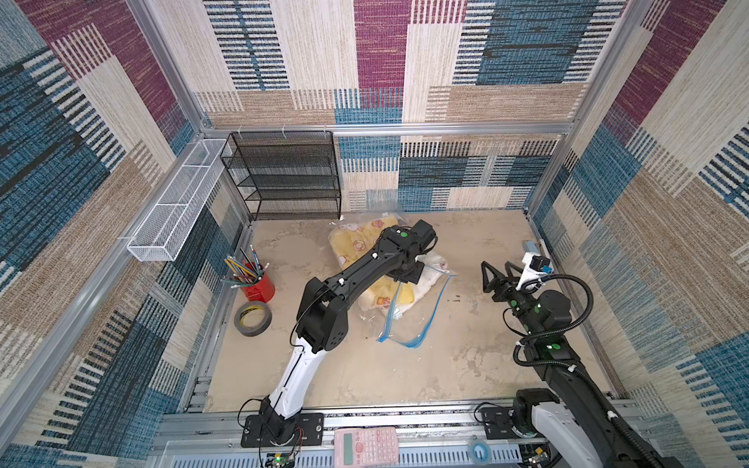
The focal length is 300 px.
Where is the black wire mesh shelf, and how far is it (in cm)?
(275, 173), 110.7 cm
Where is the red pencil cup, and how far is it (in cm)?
(266, 290), 97.5 cm
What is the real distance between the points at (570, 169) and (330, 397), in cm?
105.3
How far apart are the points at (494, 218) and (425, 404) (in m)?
0.763
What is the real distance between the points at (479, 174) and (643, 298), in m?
0.626
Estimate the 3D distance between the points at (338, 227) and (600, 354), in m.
0.932
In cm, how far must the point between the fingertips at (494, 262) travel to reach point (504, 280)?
9.9
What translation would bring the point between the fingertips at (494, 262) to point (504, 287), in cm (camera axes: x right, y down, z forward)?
-1.5, 5.2, -9.4
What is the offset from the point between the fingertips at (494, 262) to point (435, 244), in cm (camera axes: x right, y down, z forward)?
-15.8, -4.8, -0.7
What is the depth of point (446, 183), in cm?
116.3
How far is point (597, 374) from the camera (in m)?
0.842
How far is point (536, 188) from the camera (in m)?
1.177
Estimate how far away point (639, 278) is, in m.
0.749
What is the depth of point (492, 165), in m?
1.105
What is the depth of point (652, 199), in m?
0.708
